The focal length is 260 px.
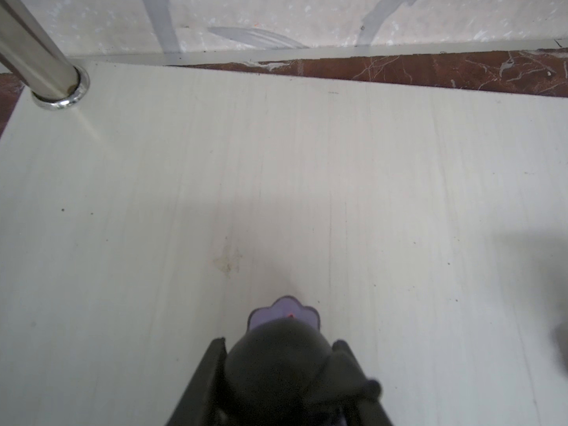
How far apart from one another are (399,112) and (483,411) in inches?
5.64

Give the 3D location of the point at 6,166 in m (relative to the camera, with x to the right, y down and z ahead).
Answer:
(-0.144, -0.023, 0.139)

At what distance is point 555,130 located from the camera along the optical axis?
0.512ft

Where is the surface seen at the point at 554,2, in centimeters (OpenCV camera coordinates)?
(27.7, -20.2, 26.1)

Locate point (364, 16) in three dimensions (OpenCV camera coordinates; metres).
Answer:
(0.081, -0.184, 0.258)

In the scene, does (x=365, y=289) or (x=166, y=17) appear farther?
(x=166, y=17)

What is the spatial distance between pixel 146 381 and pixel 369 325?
0.321 ft

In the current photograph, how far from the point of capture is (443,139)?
15.2 centimetres

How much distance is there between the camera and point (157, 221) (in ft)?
0.436

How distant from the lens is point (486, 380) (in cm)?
11.5

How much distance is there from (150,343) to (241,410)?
6.8 centimetres

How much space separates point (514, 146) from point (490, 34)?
0.219 meters

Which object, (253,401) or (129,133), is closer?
(253,401)

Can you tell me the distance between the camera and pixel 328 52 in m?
0.265

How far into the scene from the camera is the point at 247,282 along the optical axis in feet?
0.410

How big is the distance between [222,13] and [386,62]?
0.539ft

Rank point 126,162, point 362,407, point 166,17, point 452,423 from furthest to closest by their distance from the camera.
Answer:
1. point 166,17
2. point 126,162
3. point 452,423
4. point 362,407

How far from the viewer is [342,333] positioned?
119 mm

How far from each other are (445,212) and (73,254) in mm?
186

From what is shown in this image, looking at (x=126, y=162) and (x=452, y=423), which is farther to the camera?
(x=126, y=162)

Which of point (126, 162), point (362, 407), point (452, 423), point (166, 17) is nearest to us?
point (362, 407)

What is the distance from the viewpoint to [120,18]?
0.790ft

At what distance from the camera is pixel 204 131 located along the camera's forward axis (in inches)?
5.89
